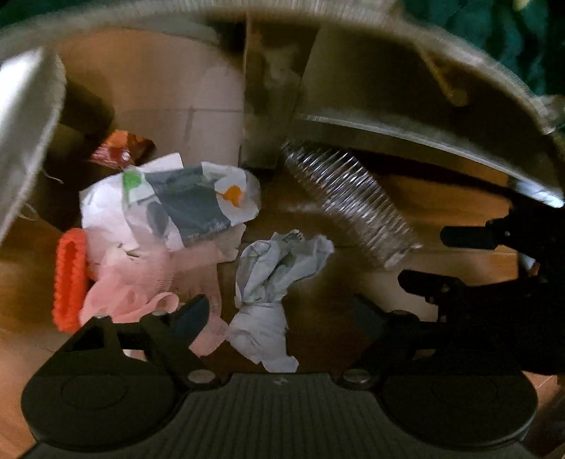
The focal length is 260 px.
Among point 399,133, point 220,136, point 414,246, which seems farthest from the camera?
point 220,136

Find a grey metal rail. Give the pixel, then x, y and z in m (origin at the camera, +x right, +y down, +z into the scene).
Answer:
[406,134], at (0.095, -0.077, 0.173)

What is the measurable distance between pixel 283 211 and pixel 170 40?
12.12 inches

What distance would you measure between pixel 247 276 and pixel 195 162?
13.9 centimetres

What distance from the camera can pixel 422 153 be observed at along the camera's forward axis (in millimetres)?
188

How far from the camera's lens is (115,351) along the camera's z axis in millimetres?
64

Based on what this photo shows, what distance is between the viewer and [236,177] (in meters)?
0.21

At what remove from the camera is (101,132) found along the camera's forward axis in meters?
0.25

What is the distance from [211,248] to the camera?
8.81 inches

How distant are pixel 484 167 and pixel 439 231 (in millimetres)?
95

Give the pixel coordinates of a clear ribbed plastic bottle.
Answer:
[350,205]

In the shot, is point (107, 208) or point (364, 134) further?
point (107, 208)

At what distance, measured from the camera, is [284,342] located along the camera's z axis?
8.67 inches

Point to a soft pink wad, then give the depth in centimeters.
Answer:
[138,282], 17.8 centimeters

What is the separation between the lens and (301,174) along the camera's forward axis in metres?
0.24

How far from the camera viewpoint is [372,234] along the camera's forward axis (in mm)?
244

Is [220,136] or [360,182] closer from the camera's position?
[360,182]

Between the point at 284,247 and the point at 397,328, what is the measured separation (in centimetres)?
12.9

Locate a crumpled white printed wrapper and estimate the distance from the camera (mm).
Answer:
[184, 205], 200 mm

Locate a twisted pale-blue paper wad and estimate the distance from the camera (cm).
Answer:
(272,282), 20.4 cm

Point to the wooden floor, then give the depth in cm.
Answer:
(441, 198), 26.6 cm

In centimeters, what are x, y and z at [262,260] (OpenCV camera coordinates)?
(-1.4, 1.8, 19.9)

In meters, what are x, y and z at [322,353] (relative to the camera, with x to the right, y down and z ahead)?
(0.040, 0.111, 0.232)
